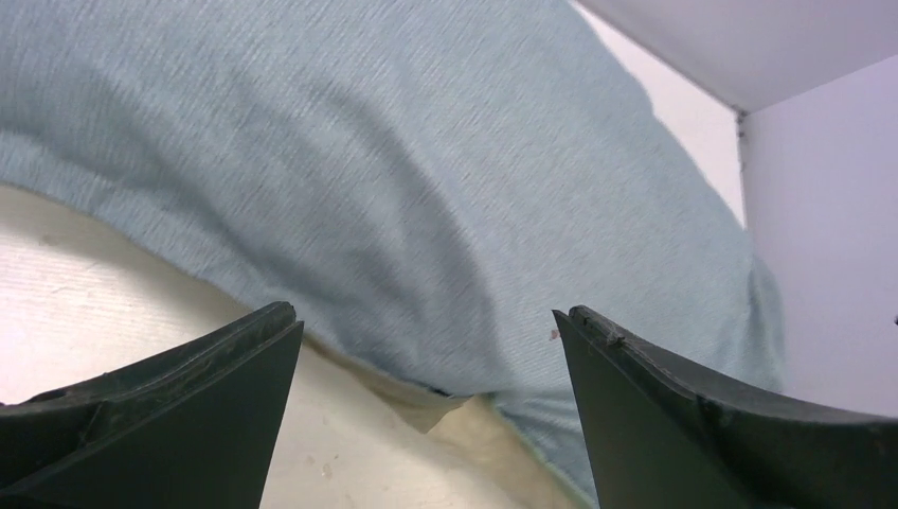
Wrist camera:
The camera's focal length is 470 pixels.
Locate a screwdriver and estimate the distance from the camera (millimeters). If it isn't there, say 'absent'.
absent
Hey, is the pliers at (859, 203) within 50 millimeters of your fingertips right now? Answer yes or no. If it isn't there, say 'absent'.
absent
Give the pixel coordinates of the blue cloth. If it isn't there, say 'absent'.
(402, 191)
